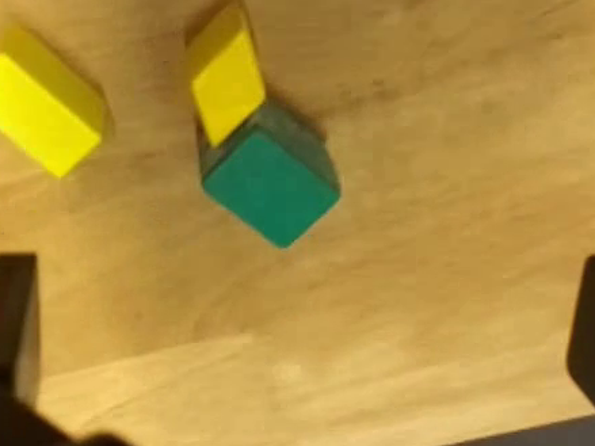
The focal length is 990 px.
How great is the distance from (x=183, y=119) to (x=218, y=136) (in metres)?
0.031

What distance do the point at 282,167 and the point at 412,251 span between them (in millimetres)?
76

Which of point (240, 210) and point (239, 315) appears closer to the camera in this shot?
point (240, 210)

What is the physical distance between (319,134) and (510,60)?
0.058m

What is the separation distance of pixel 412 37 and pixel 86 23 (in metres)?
0.093

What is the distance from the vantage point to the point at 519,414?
36.9 cm

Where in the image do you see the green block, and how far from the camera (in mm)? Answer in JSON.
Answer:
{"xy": [274, 183], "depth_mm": 272}

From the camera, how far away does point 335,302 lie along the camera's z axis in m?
0.336

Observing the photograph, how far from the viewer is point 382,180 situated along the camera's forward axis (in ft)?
1.031

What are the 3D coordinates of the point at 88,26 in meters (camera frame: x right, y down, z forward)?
(-0.059, -0.056, 0.277)

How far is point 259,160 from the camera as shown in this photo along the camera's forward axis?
26.7 cm

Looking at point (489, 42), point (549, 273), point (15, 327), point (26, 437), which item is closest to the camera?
point (26, 437)

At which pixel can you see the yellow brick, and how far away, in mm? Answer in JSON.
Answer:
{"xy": [35, 100], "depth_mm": 255}

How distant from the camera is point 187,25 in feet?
0.921

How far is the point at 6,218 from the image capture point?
305 millimetres

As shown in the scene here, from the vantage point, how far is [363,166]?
31.1 cm

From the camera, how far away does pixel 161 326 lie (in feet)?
1.090

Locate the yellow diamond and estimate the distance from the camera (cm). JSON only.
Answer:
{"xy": [224, 72], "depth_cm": 25.9}

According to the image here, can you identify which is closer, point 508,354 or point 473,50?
point 473,50

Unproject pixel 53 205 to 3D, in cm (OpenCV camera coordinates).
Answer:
(-7.6, -0.5, 30.4)
